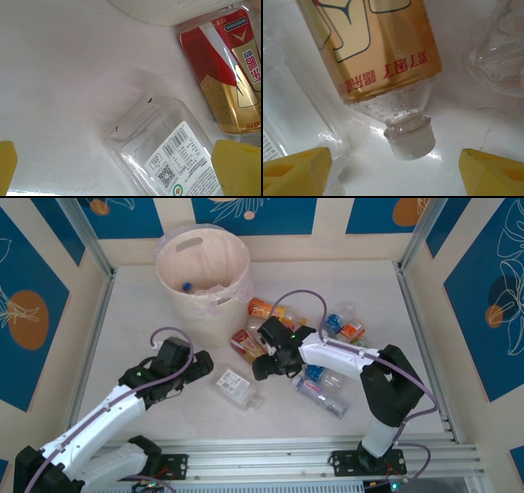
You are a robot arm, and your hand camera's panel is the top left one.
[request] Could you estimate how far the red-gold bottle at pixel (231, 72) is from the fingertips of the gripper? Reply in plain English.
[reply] Around 18.1 centimeters to the red-gold bottle at pixel (231, 72).
